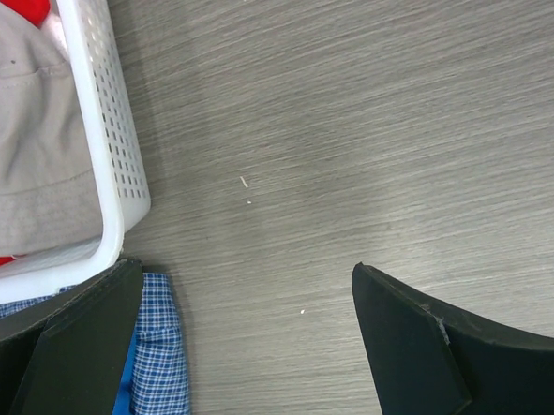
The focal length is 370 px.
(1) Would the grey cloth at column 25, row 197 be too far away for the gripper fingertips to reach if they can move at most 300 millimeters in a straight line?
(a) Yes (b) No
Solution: (b) No
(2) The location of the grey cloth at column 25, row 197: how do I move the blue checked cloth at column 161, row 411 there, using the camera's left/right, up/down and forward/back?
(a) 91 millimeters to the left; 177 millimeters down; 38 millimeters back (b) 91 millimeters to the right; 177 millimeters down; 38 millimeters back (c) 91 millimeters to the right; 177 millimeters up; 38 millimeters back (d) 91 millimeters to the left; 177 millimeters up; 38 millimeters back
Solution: (d) 91 millimeters to the left; 177 millimeters up; 38 millimeters back
